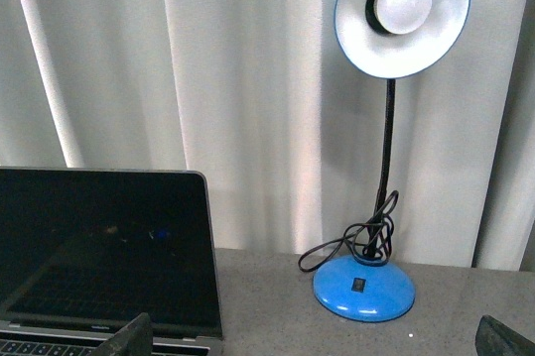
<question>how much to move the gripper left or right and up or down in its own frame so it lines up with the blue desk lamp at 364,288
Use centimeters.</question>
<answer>It's 10.8 cm right and 24.6 cm down.</answer>
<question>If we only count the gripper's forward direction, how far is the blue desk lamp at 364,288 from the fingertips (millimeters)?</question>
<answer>I'd say 338 mm.</answer>
